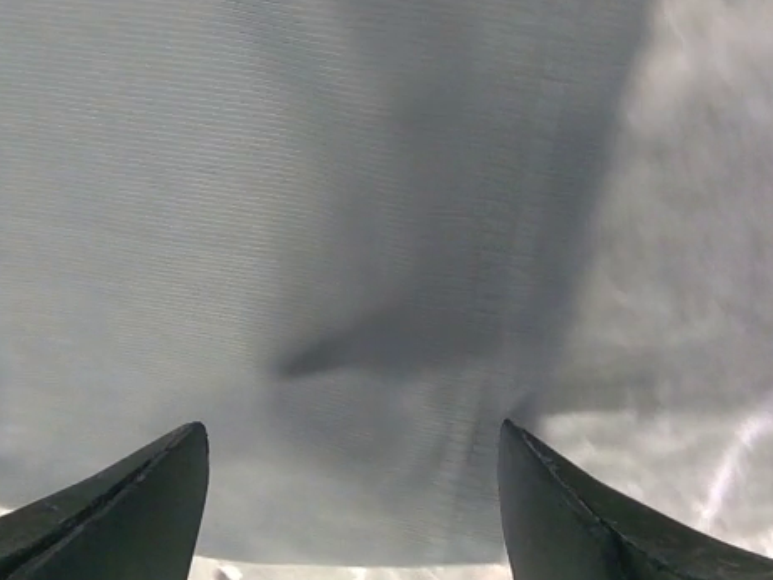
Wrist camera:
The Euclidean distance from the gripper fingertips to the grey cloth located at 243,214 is 5.6 cm.
